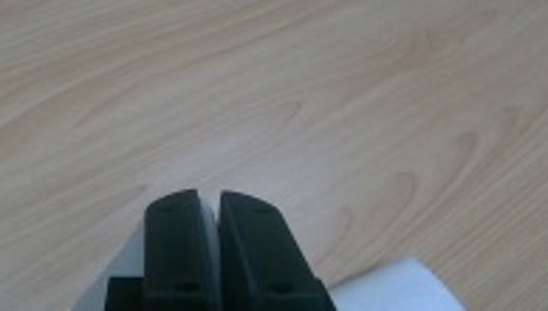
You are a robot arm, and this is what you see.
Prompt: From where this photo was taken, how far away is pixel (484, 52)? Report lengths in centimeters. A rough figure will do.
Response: 39 cm

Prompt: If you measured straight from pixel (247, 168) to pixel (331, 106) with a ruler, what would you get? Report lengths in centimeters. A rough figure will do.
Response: 7 cm

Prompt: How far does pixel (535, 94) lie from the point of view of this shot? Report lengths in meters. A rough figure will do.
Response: 0.38 m

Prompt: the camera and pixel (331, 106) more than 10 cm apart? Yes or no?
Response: Yes

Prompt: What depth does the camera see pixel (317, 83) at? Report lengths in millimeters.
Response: 343 mm

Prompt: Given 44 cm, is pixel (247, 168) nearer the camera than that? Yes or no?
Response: Yes

